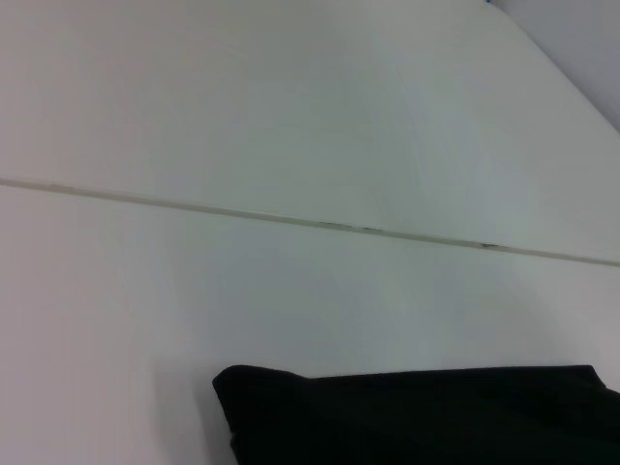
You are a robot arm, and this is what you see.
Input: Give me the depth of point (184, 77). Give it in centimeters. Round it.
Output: ~37 cm
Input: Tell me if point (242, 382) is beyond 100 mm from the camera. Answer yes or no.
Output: yes
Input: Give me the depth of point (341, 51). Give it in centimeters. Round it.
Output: ~52 cm
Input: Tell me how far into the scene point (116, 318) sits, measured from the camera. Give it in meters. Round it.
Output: ~0.23 m
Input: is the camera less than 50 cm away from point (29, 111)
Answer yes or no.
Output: yes
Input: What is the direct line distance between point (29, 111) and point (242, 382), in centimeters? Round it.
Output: ~16 cm
